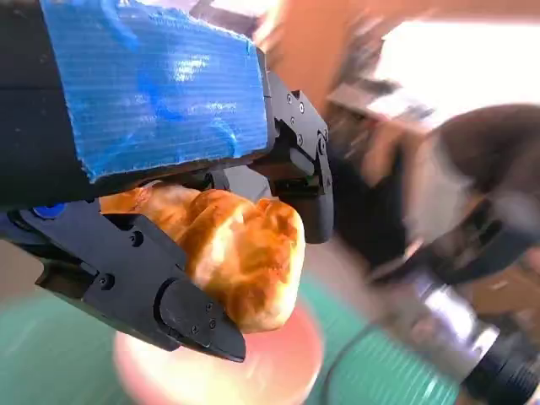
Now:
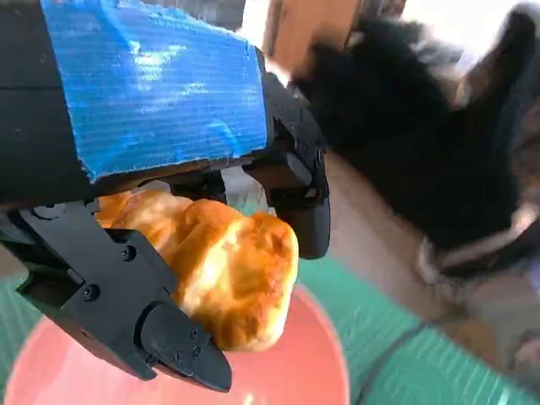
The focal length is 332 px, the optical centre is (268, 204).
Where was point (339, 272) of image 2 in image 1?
[313, 290]
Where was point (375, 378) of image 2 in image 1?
[337, 365]
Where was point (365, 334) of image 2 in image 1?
[331, 335]
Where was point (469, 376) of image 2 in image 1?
[404, 366]
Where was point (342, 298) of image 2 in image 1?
[314, 309]
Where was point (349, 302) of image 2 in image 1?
[320, 313]
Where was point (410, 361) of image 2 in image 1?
[362, 355]
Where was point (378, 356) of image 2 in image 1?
[339, 350]
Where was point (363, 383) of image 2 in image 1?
[327, 367]
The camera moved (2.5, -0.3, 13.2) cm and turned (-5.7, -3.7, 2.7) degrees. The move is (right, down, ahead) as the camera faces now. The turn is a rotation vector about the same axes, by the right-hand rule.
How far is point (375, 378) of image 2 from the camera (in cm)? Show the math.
Match in image 1: (337, 365)
Lens distortion: small
Without the rotation = (337, 365) rotated by (5.7, 3.7, -2.7) degrees = (363, 324)
Parallax in y = 324 - 378 = -54 px
Pixels from centre = 324 - 204 = 120 px
Depth = (focal length * move down - pixels from centre * move ahead) / parallax = (332 * (-0.3) - 120 * 13.2) / (-54) = (-99.6 - 1584) / (-54) = -1683.6 / (-54) = 31.2 cm
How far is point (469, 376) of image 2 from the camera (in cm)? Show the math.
Match in image 1: (404, 366)
Lens distortion: small
Without the rotation = (404, 366) rotated by (5.7, 3.7, -2.7) degrees = (430, 324)
Parallax in y = 324 - 376 = -52 px
Pixels from centre = 324 - 204 = 120 px
Depth = (focal length * move down - pixels from centre * move ahead) / parallax = (332 * (-0.3) - 120 * 13.2) / (-52) = (-99.6 - 1584) / (-52) = -1683.6 / (-52) = 32.4 cm
